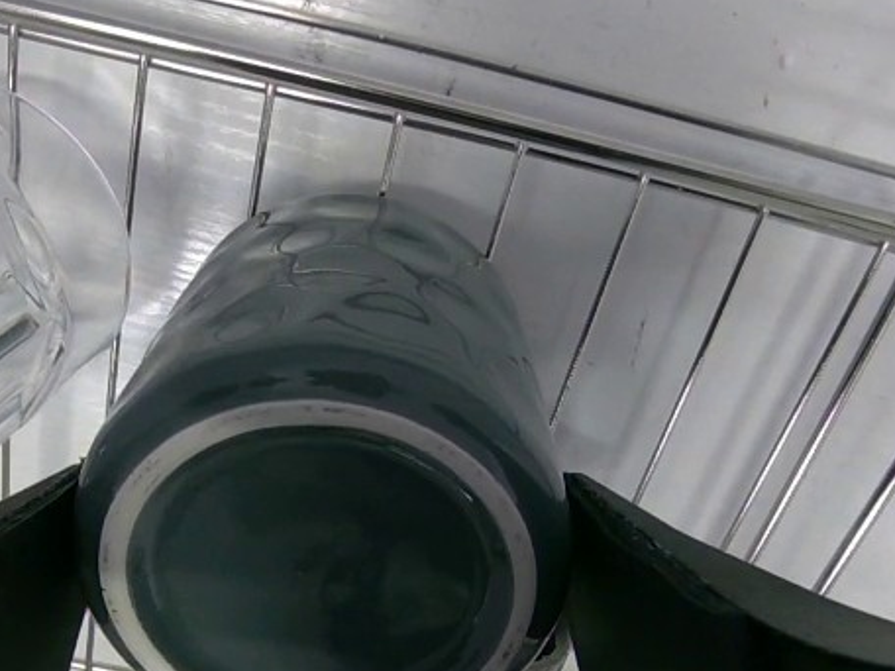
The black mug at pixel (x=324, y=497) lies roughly 3.8 cm from the fingertips.
